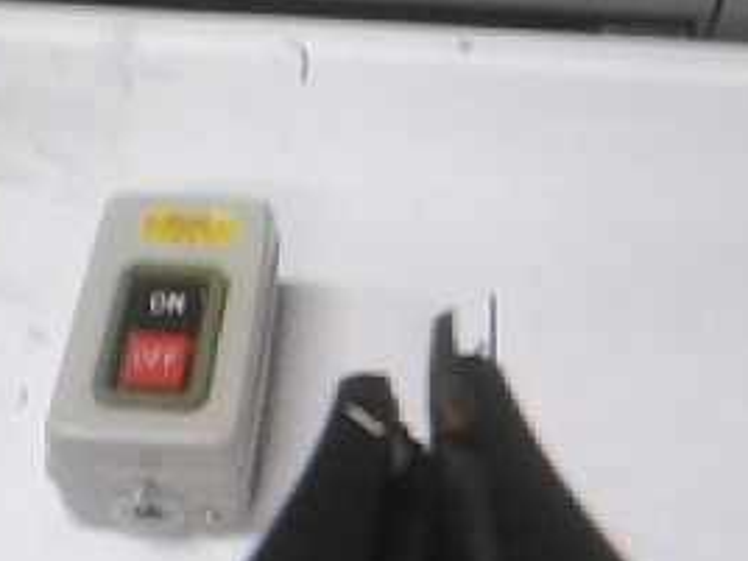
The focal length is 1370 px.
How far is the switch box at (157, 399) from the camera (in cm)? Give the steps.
True size ≈ 10.2 cm
Opposite edges: (141, 528), (184, 199)
Size in pixels = sqrt((184 - 141)^2 + (528 - 199)^2) = 332 px
Depth = focal length * true size / size in pixels = 1370 * 10.2 / 332 = 42.1 cm
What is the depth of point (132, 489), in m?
0.398
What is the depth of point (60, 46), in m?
0.574
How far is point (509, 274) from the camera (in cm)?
49.3
